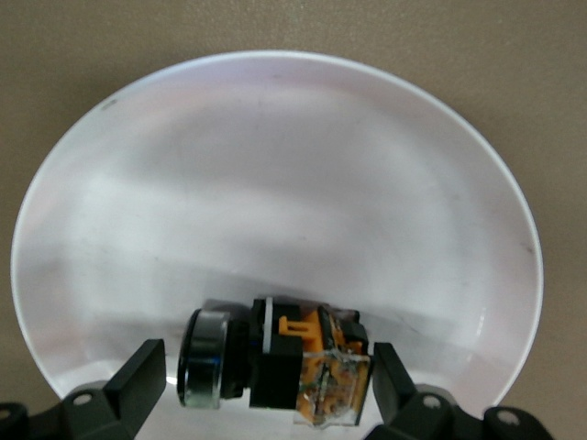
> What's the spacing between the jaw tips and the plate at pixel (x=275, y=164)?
0.089 m
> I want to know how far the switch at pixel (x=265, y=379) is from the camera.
0.121 m
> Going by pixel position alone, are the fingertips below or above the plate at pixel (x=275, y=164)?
below
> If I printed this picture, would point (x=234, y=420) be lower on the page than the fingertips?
yes
